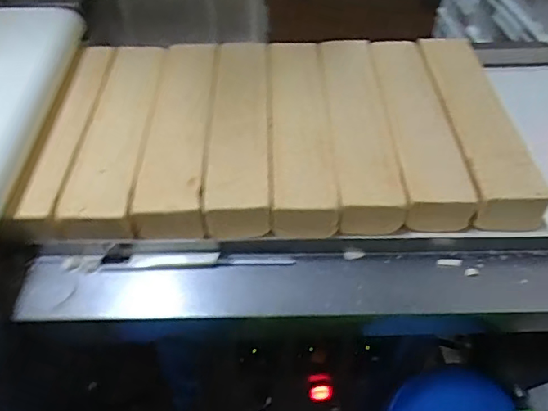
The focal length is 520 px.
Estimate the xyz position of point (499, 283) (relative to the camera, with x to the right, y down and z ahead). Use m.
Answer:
(0.239, 0.083, 0.547)

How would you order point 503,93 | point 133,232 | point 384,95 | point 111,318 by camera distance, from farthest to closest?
point 503,93, point 384,95, point 133,232, point 111,318

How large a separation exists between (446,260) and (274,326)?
20.3 cm

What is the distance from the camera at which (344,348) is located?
655 mm

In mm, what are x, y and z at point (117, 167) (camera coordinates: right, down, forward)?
(-182, -44, 599)

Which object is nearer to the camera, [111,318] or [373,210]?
[111,318]

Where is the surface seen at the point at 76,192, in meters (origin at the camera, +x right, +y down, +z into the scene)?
(-0.212, -0.014, 0.554)

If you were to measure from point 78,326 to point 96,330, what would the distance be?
0.74 inches

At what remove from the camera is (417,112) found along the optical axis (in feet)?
2.231

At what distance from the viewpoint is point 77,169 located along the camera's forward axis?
1.933ft

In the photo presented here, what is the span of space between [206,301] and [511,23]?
3.691 feet

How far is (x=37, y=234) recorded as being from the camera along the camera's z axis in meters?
0.552

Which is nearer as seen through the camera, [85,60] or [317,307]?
[317,307]

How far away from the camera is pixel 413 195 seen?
22.52 inches

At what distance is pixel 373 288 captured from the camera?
54.4 cm

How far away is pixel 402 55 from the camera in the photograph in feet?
2.529

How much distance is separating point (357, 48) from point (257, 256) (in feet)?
1.278

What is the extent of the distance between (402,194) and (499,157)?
0.148 metres

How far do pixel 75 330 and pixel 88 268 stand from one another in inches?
2.66

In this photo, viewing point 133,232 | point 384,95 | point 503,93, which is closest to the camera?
point 133,232

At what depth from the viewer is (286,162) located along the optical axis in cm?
60.4

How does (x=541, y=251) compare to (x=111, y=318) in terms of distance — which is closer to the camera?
(x=111, y=318)

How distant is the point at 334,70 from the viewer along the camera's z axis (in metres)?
0.761
